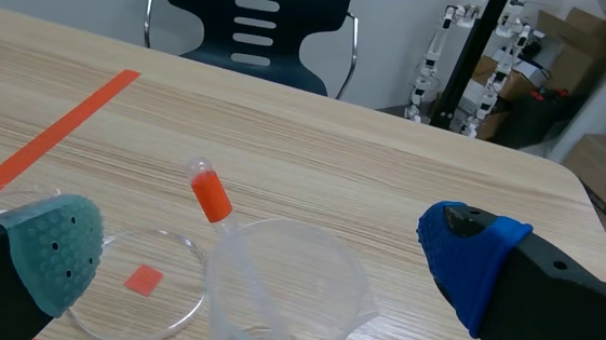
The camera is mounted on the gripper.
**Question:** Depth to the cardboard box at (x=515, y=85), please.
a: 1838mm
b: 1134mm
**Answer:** a

